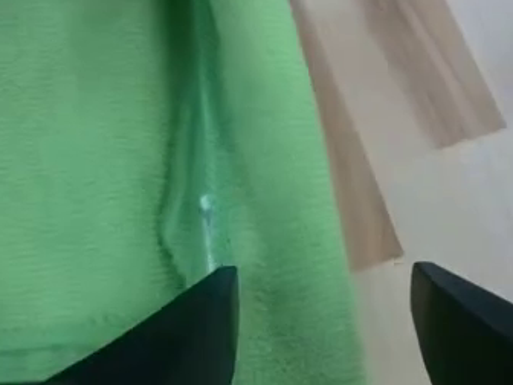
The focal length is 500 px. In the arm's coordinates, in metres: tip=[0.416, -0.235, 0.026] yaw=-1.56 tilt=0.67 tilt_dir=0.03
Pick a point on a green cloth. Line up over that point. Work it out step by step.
Green cloth: pixel (52, 136)
Spot straight below the gripper: (319, 293)
Offset right in the image ≈ -0.075 m
Offset up in the image ≈ 0.047 m
Image right, in the arm's axes = (cos(yaw), sin(yaw)) = (cos(-1.56), sin(-1.56)) = (0.011, -1.000)
Image up, in the arm's axes = (-sin(yaw), cos(yaw)) = (1.000, 0.011)
Move = offset right * image right + offset up * image up = -0.075 * (0.011, -1.000) + 0.047 * (1.000, 0.011) = (0.046, 0.076) m
Goal = tip + move = (0.416, -0.235) + (0.046, 0.076) = (0.462, -0.159) m
Length of the move = sqrt(0.046^2 + 0.076^2) = 0.089 m
Already lined up (within 0.02 m)? 0.089 >= 0.02, so no
